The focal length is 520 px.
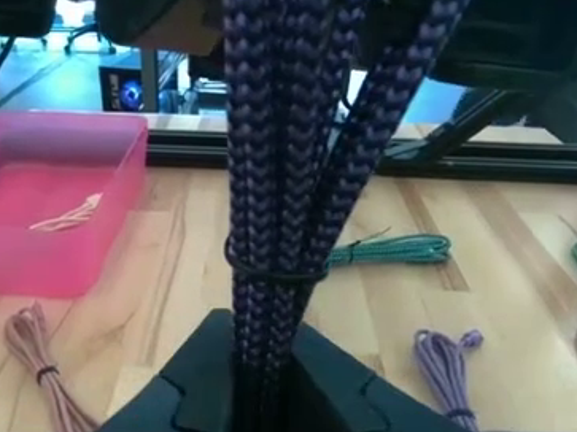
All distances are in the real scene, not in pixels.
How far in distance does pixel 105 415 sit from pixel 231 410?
0.890 ft

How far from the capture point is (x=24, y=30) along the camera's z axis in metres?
0.131

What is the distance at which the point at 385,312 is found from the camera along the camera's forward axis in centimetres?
41.0

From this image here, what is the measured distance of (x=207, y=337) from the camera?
0.088m

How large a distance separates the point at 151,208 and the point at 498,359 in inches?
13.33

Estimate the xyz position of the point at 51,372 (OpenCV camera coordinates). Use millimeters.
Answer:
(-154, 102, 310)

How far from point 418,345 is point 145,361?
7.41 inches

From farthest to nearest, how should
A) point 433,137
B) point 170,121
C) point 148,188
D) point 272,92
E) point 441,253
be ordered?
1. point 170,121
2. point 433,137
3. point 148,188
4. point 441,253
5. point 272,92

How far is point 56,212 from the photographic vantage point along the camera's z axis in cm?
50.1

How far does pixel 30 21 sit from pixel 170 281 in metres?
0.309

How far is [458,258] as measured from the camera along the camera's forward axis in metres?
0.486

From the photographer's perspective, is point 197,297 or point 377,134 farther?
point 197,297

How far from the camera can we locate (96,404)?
0.992 feet

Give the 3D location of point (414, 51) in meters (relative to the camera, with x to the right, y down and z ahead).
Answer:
(0.015, -0.020, 0.069)

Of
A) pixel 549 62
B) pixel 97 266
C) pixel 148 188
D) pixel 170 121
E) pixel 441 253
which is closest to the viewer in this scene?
pixel 549 62

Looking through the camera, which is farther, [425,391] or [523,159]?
[523,159]

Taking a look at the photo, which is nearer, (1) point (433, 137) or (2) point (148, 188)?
(2) point (148, 188)

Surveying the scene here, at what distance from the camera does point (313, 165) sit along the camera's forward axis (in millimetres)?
73

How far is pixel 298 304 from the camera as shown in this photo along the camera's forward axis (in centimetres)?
8.1

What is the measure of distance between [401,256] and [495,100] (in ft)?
0.759

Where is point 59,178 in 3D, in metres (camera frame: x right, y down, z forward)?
(-0.264, -0.044, 0.566)

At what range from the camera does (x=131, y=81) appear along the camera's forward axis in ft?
7.973
